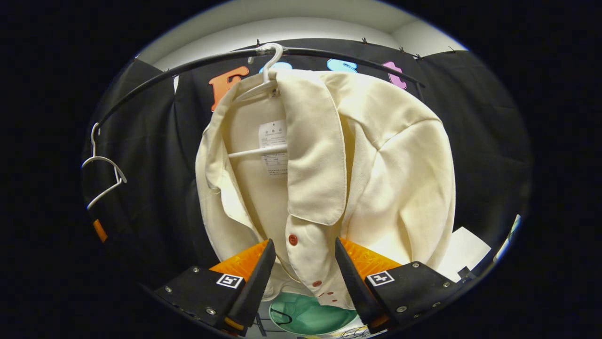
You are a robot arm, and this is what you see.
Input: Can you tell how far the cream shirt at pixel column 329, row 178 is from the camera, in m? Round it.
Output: 0.14
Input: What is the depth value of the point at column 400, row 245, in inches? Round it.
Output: 5
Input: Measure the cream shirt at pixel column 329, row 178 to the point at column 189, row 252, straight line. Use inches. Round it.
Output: 50
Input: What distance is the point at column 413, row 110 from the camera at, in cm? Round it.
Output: 11
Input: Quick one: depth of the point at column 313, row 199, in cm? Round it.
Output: 15
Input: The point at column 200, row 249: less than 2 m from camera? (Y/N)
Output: Y
